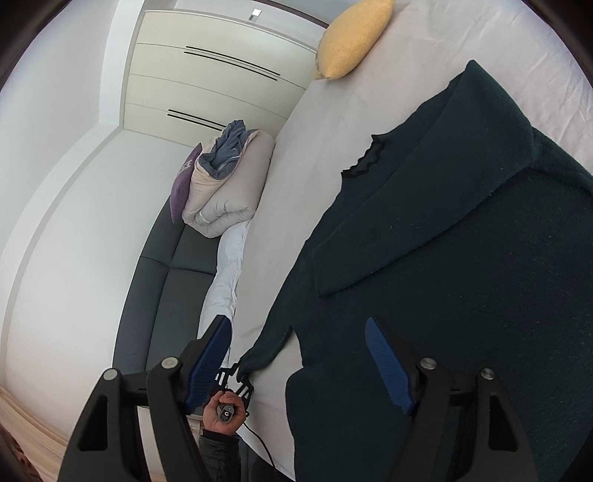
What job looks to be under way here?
Folding or spreading out clothing
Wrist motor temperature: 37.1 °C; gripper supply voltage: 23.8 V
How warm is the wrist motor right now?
The wrist motor is at 37.1 °C.
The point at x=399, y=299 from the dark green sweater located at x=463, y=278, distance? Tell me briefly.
Just about 2.9 in.
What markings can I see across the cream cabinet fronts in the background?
Dark parallel lines
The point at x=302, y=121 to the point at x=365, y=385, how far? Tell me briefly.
My estimate is 38.0 in.
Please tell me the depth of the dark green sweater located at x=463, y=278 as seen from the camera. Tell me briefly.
I'd say 5.8 in.
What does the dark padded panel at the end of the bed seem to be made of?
It seems to be made of leather or a leather-like material.
